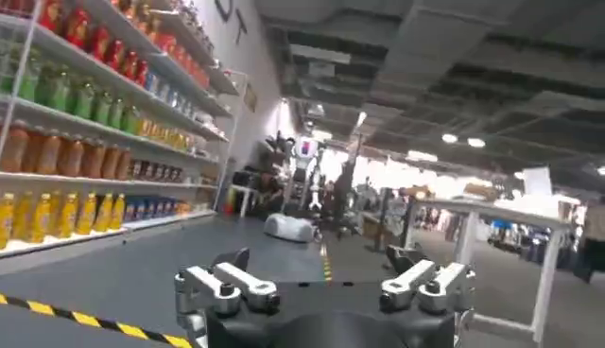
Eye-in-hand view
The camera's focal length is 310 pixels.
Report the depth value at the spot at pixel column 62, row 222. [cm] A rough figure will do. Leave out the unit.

166

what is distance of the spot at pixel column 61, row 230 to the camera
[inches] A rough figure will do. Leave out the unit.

65

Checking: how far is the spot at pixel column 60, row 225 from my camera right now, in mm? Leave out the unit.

1656

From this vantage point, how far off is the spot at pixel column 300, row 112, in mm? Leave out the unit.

7141

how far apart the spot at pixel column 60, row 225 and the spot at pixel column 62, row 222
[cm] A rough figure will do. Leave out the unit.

2

